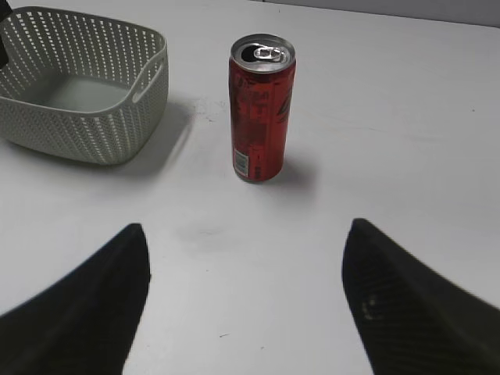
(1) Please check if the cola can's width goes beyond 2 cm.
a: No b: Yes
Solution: b
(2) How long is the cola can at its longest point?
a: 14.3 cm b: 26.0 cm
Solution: a
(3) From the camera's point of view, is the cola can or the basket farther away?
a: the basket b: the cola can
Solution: a
